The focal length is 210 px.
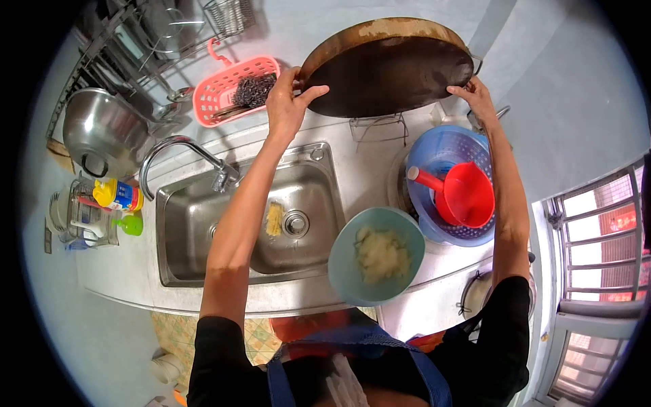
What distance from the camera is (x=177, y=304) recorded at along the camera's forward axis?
1.738ft

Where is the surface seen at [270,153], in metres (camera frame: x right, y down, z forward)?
(-0.099, -0.068, 0.276)

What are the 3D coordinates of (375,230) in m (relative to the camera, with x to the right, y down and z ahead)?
(0.094, 0.075, 0.547)

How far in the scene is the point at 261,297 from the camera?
53.4 cm

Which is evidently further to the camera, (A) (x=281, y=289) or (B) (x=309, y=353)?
(A) (x=281, y=289)

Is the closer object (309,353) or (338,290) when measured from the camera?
(309,353)

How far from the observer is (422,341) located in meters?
0.261

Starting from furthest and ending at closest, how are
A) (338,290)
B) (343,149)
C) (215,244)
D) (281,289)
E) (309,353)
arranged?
(343,149)
(281,289)
(338,290)
(215,244)
(309,353)

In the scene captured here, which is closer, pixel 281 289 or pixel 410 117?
pixel 281 289

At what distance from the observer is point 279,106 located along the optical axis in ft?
0.878

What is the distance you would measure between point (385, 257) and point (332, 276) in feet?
0.493

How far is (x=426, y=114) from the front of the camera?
0.658 m

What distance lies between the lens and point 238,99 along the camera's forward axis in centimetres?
36.2

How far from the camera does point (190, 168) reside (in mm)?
632

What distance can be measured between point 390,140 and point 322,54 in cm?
42.9

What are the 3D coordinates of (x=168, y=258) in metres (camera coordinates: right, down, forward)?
(-0.693, 0.229, 0.606)

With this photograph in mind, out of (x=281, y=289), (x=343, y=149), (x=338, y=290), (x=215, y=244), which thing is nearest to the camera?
(x=215, y=244)

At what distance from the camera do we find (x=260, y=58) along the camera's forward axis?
1.053ft

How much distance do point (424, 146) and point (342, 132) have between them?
25.5 cm

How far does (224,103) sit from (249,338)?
5.149ft

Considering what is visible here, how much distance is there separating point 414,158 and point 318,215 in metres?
0.422

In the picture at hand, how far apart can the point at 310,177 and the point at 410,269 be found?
0.559m

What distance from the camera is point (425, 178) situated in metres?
0.454
